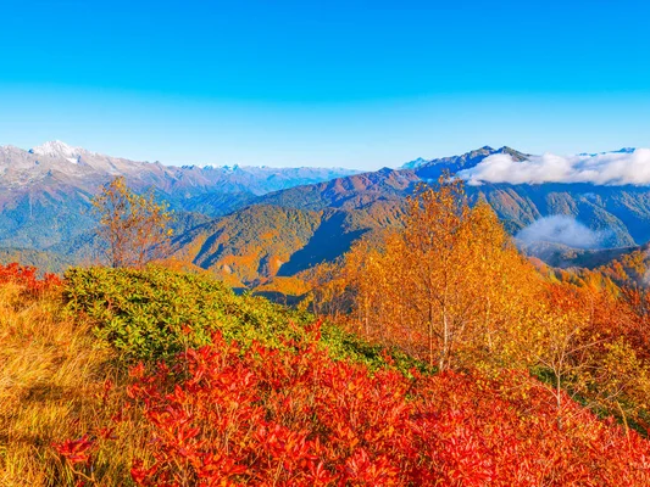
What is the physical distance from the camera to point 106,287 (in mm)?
9769

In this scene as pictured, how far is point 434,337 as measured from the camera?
2278 cm

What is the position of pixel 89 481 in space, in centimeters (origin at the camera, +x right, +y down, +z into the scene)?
(-252, 256, 388)

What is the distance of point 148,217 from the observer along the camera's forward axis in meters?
23.9

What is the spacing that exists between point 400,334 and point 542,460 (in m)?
21.3

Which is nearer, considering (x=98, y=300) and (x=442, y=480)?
(x=442, y=480)

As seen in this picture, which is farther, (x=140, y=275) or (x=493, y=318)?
(x=493, y=318)

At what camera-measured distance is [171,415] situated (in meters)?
3.72

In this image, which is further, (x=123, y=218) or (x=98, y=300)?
(x=123, y=218)

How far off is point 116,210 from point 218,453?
2414 cm

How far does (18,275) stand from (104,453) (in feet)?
36.2

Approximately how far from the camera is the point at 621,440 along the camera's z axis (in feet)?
26.2

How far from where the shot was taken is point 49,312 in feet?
29.4

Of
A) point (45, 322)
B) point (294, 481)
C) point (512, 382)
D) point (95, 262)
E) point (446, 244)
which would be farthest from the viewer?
point (95, 262)

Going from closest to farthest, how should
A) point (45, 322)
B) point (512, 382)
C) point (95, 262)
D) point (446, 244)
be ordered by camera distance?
point (45, 322), point (512, 382), point (446, 244), point (95, 262)

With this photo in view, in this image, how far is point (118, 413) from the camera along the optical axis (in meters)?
5.06

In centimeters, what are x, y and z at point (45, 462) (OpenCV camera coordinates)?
(-316, 248, 409)

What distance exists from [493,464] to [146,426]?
14.2ft

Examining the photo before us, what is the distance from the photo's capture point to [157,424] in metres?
3.39

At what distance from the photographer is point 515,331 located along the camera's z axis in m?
15.3

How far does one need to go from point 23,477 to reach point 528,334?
16939 mm

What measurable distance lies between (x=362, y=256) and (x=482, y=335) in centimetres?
2035

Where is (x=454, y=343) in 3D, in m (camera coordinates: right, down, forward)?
(6.94, 5.41, 19.64)
